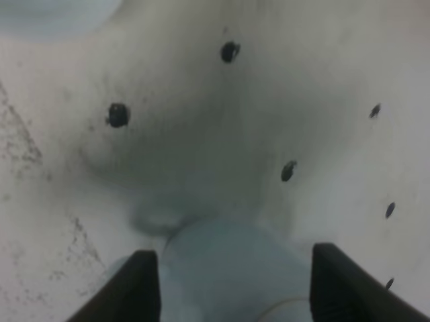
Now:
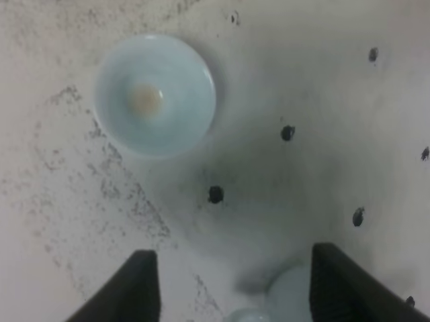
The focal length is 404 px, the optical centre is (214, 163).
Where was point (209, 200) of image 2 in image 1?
[107, 121]
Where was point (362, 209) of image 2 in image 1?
[294, 163]
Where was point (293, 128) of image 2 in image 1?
[237, 47]
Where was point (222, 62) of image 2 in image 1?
out of view
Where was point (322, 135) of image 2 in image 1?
[270, 64]
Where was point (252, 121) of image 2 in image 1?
[186, 23]
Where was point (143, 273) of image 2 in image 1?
on the gripper
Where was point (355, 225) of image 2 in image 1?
[283, 179]
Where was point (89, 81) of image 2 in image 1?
out of view
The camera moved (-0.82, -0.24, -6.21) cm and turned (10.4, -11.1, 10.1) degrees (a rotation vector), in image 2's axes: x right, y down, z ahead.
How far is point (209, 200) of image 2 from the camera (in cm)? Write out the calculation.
In image 1: (107, 121)
Lens distortion: small
Corrected for the turn = (107, 121) rotated by (-10.4, 11.1, -10.1) degrees = (188, 207)
Shift in x = 188 - 209 = -21 px
Pixels from centre = 188 - 214 = -26 px
Depth = (focal length × move right - pixels from centre × move ahead) / shift = (404 × (-0.82) - (-26) × (-6.21)) / (-21) = (-331.28 - 161.46) / (-21) = -492.74 / (-21) = 23.5 cm
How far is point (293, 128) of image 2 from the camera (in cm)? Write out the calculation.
In image 1: (237, 47)
Lens distortion: small
Corrected for the turn = (237, 47) rotated by (-10.4, 11.1, -10.1) degrees = (301, 112)
Shift in y = 112 - 128 = -16 px
Pixels from centre = 112 - 163 = -51 px
Depth = (focal length × move down - pixels from centre × move ahead) / shift = (404 × (-0.24) - (-51) × (-6.21)) / (-16) = (-96.96 - 316.71) / (-16) = -413.67 / (-16) = 25.9 cm
